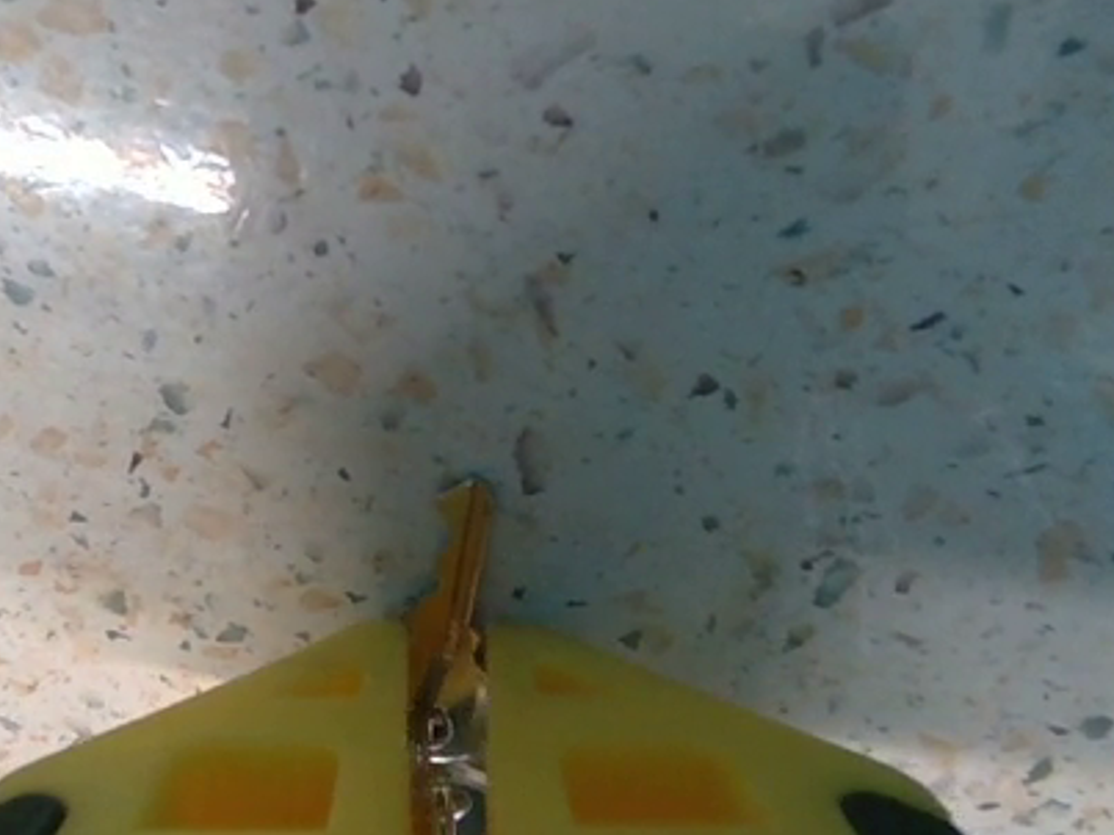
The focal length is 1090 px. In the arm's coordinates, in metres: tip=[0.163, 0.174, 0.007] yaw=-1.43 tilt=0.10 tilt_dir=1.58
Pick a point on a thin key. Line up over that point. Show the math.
Thin key: pixel (451, 609)
Spot straight below the gripper: (446, 670)
Error right in the image ≈ 0.001 m
Error up in the image ≈ 0.009 m
Image right, in the arm's axes = (cos(yaw), sin(yaw)) = (cos(-1.43), sin(-1.43)) = (0.140, -0.990)
Image up, in the arm's axes = (-sin(yaw), cos(yaw)) = (0.990, 0.140)
Move = error right * image right + error up * image up = 0.001 * (0.140, -0.990) + 0.009 * (0.990, 0.140) = (0.009, 0.000) m
New position = tip + move = (0.163, 0.174) + (0.009, 0.000) = (0.172, 0.174) m
Length of the move = sqrt(0.009^2 + 0.000^2) = 0.009 m
Lined up before moving (within 0.02 m)? 0.009 < 0.02, so yes
